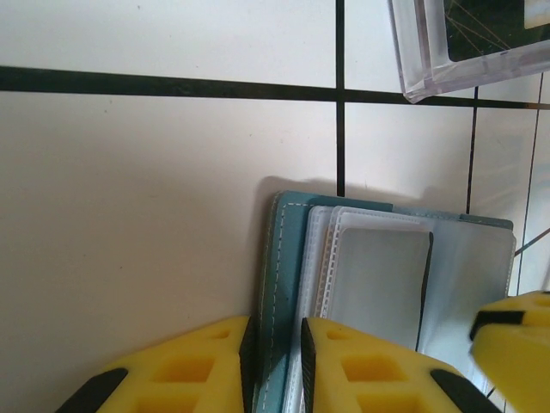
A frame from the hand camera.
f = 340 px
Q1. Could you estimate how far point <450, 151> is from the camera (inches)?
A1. 6.1in.

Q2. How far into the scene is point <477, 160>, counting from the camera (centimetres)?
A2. 17.5cm.

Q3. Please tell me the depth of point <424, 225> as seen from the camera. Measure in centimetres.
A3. 13.5cm.

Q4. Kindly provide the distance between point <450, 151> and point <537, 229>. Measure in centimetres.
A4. 17.0cm.

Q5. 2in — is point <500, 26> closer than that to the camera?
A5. No.

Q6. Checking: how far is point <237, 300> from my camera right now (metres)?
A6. 0.091m.

